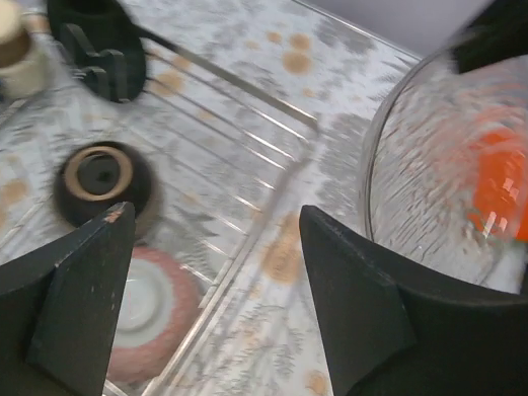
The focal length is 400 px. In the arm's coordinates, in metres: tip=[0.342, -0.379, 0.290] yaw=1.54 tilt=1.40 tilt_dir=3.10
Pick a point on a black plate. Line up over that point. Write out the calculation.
Black plate: pixel (78, 2)
Going straight down, the gripper lands at: (194, 312)
Error right in the picture ≈ -0.130 m
Error up in the picture ≈ 0.275 m
Picture right, in the arm's axes = (cos(yaw), sin(yaw)) = (cos(1.54), sin(1.54)) = (0.031, 1.000)
Picture up, in the arm's axes = (-sin(yaw), cos(yaw)) = (-1.000, 0.031)
Move = error right · picture right + error up · picture up = -0.130 · (0.031, 1.000) + 0.275 · (-1.000, 0.031) = (-0.279, -0.121) m
Goal = tip + move = (0.342, -0.379) + (-0.279, -0.121) = (0.063, -0.500) m
Length of the move = √((-0.279)² + (-0.121)²) = 0.304 m
Already lined up (within 0.02 m)? 0.304 ≥ 0.02, so no
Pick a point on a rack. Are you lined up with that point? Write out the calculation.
Rack: pixel (226, 146)
Going straight down, the gripper lands at: (194, 312)
Error right in the picture ≈ 0.032 m
Error up in the picture ≈ 0.197 m
Picture right, in the arm's axes = (cos(yaw), sin(yaw)) = (cos(1.54), sin(1.54)) = (0.031, 1.000)
Picture up, in the arm's axes = (-sin(yaw), cos(yaw)) = (-1.000, 0.031)
Move = error right · picture right + error up · picture up = 0.032 · (0.031, 1.000) + 0.197 · (-1.000, 0.031) = (-0.196, 0.038) m
Goal = tip + move = (0.342, -0.379) + (-0.196, 0.038) = (0.146, -0.341) m
Length of the move = √((-0.196)² + 0.038²) = 0.200 m
Lined up (within 0.02 m)? 0.200 ≥ 0.02, so no
